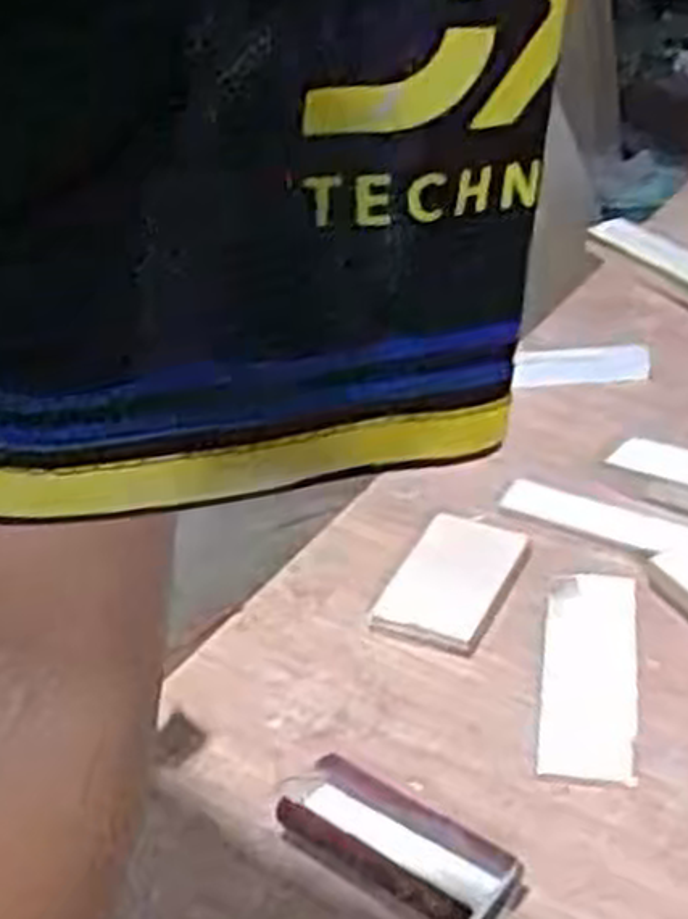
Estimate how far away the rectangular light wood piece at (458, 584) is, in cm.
67.2
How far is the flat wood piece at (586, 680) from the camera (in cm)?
61.8
